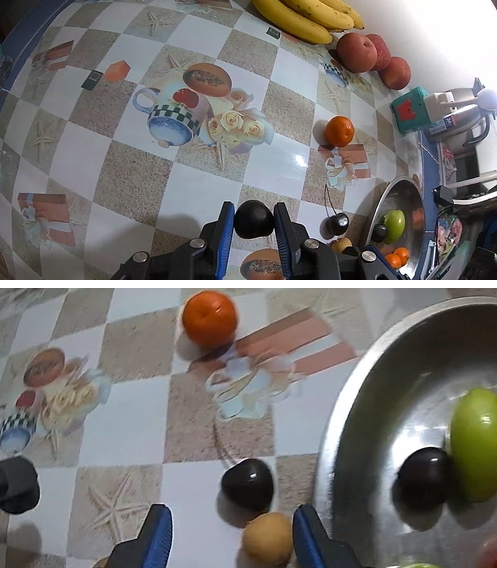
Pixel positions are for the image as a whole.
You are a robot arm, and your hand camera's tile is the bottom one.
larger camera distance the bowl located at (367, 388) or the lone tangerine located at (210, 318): the lone tangerine
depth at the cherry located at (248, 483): 0.161 m
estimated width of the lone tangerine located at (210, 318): 0.036 m
